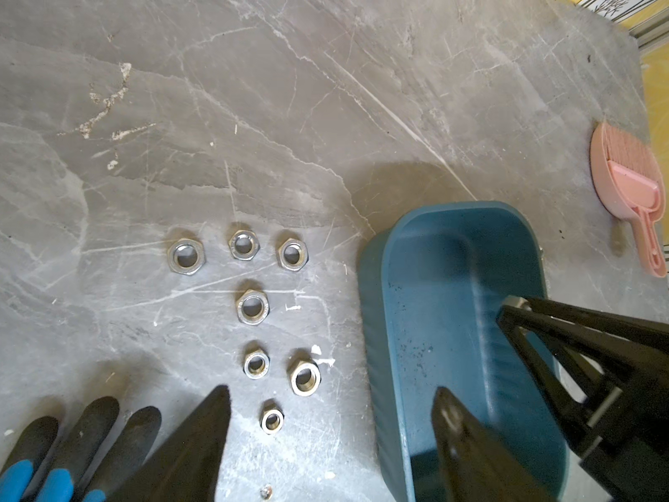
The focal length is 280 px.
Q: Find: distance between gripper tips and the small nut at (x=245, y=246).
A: 15.2 centimetres away.
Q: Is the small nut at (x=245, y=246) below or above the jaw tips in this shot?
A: In the shot, the small nut at (x=245, y=246) is above the jaw tips.
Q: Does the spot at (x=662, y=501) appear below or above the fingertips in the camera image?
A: In the camera image, the spot at (x=662, y=501) is below the fingertips.
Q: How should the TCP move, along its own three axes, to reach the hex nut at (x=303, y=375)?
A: It's 1.8 centimetres to the left, 10.8 centimetres down and 9.9 centimetres forward in the gripper's frame.
